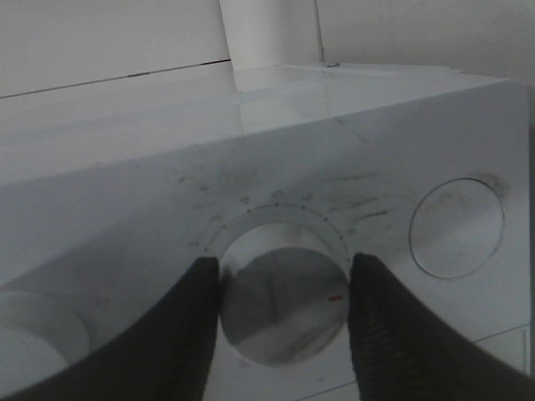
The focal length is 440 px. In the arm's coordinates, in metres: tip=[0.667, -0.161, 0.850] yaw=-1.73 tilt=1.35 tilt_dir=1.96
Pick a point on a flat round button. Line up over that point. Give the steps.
Flat round button: at (455, 229)
Where the gripper would land: (283, 286)
Error right in the image ≈ -0.011 m (as if seen from straight overhead; perspective puts the point's pixel right of the landing spot)
Error up in the image ≈ -0.014 m (as if seen from straight overhead; perspective puts the point's pixel above the landing spot)
Image right, in the arm's axes = (cos(yaw), sin(yaw)) = (cos(-1.73), sin(-1.73)) = (-0.159, -0.987)
Image up, in the arm's axes = (-sin(yaw), cos(yaw)) = (0.987, -0.159)
Move = error right × image right + error up × image up = -0.011 × (-0.159, -0.987) + (-0.014) × (0.987, -0.159) = (-0.012, 0.013) m
New position = tip + move = (0.667, -0.161) + (-0.012, 0.013) = (0.655, -0.148) m
Distance to move = √((-0.012)² + 0.013²) = 0.018 m
Lined up before the move (within 0.02 m)? 0.018 < 0.02, so yes
